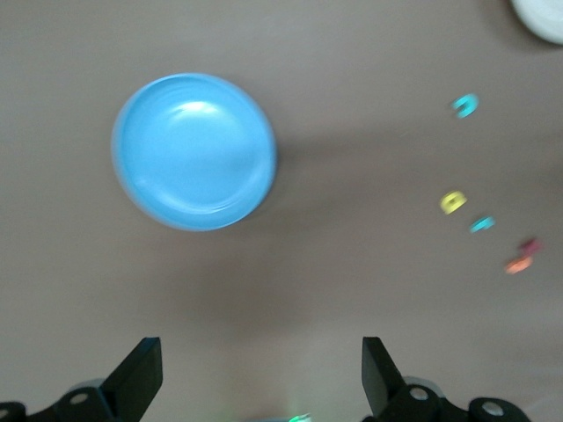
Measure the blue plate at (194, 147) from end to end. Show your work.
Physical size ~ 20.2 cm
Edge pixels: (113, 152), (275, 152)
Size in pixels = 275 - 113 = 162 px
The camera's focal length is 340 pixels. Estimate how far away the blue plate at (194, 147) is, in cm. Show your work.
Depth = focal length * physical size / size in pixels = 340 * 20.2 / 162 = 42.4 cm
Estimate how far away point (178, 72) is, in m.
0.413
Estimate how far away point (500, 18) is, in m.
0.403
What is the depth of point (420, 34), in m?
0.407
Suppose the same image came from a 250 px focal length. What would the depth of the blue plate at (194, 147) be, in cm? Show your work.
Depth = focal length * physical size / size in pixels = 250 * 20.2 / 162 = 31.2 cm
